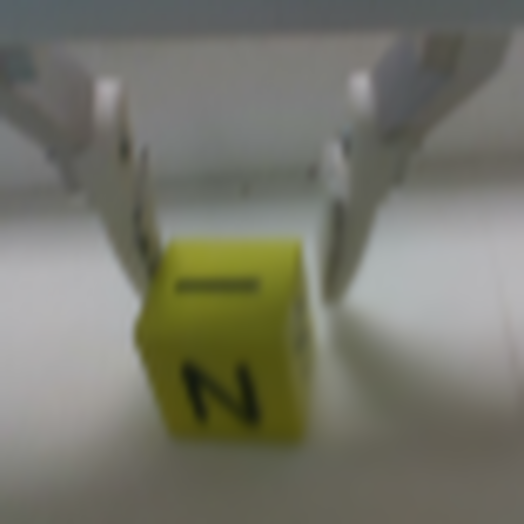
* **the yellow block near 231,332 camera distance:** 14.5 cm
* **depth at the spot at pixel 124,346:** 19.5 cm
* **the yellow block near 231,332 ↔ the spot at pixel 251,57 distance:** 10.9 cm
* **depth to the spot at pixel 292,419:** 15.9 cm
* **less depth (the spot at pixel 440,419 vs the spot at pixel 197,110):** the spot at pixel 440,419
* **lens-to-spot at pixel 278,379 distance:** 15.0 cm
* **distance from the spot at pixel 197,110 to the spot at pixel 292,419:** 11.8 cm
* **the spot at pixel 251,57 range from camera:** 22.1 cm
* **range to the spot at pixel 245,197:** 24.0 cm
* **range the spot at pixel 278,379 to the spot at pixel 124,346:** 6.1 cm
